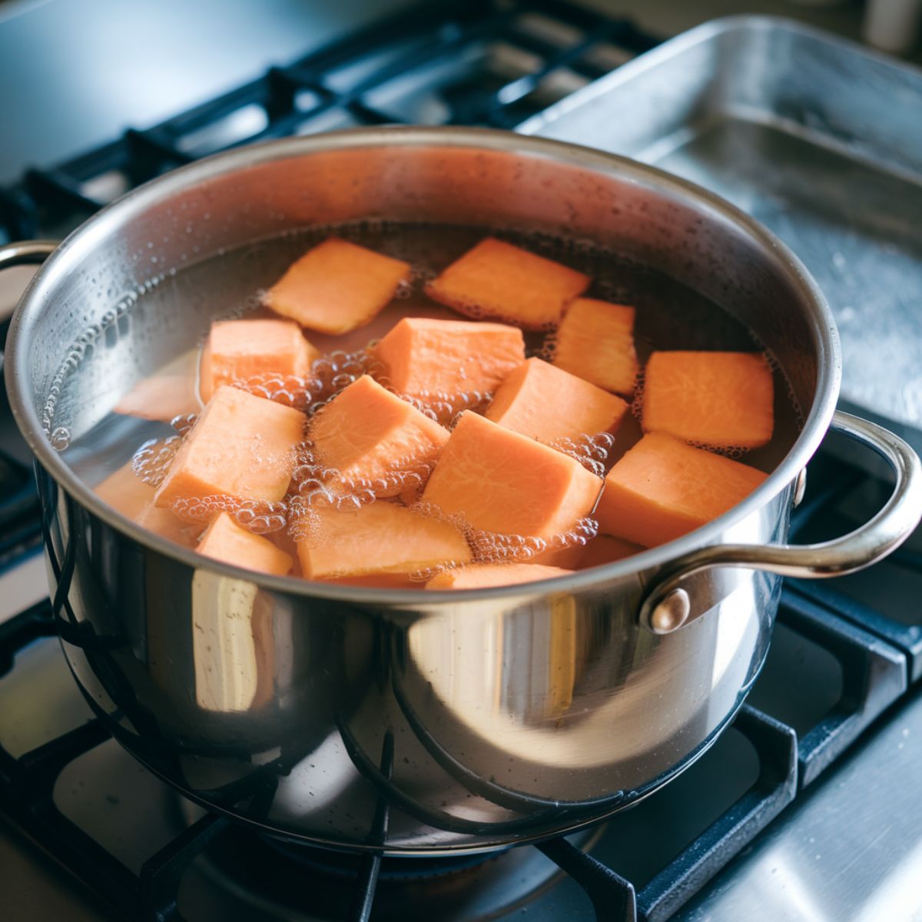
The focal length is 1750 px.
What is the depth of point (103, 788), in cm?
53.4
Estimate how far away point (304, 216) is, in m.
0.613
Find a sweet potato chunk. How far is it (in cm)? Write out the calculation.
Location: (509, 481)
Edge pixels: (437, 462), (594, 503)
Apparent span = √((594 − 437)² + (503 − 462)²) = 162 px
Real span ≈ 4.6 cm
Depth = focal length × real span / apparent span = 1750 × 4.6 / 162 = 49.7 cm
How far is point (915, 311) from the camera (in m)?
0.717
